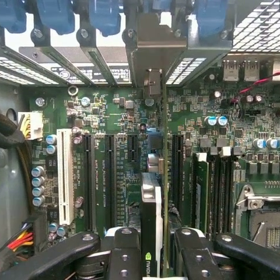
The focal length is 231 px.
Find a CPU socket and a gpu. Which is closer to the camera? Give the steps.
CPU socket: pixel (272, 224), depth ≈ 21.8 cm
Gpu: pixel (151, 205), depth ≈ 12.9 cm
Comparison: 12.9 < 21.8
Closer to the camera: gpu
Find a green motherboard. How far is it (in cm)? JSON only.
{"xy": [112, 111], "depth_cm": 21.1}
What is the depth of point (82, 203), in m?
0.217
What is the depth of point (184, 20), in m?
0.098
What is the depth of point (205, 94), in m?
0.210
